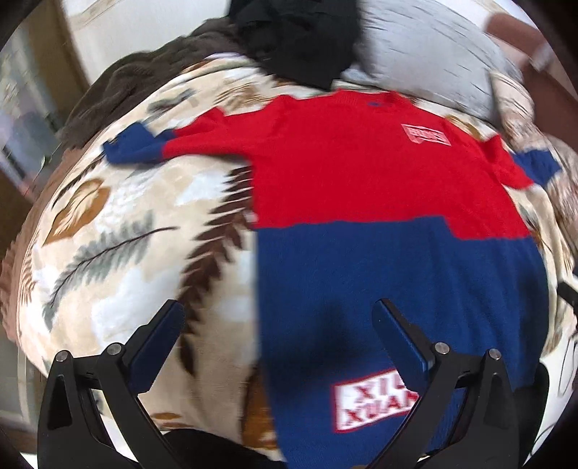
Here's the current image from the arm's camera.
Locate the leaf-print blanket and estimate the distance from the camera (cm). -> (119, 253), 19.7cm
